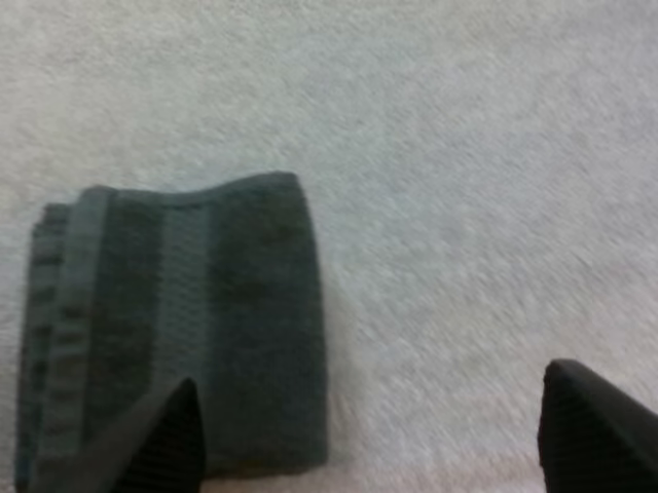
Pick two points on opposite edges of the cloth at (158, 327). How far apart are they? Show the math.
True size ≈ 14.2 cm
Endpoints: (26, 332), (322, 322)
Size in the image = √((322 − 26)² + (332 − 322)²) = 296 px
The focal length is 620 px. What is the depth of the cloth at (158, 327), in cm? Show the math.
Distance from the camera = focal length × true size ÷ size in the image = 620 × 14.2 ÷ 296 = 29.7 cm
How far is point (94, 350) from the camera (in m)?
0.299
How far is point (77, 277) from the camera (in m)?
0.307
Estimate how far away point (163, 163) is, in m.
0.369
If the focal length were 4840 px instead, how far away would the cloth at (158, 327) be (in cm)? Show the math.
Distance from the camera = focal length × true size ÷ size in the image = 4840 × 14.2 ÷ 296 = 232.2 cm
